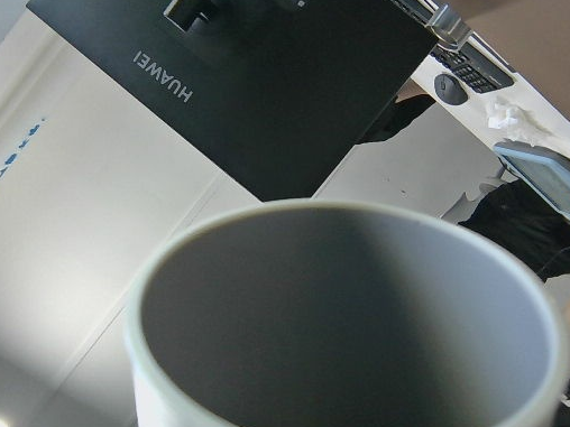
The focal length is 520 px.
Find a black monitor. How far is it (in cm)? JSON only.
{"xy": [297, 55], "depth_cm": 69.9}
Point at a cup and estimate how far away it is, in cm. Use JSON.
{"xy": [294, 324], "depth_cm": 15.1}
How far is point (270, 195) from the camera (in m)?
0.681
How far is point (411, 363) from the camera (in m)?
0.145
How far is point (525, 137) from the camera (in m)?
1.116
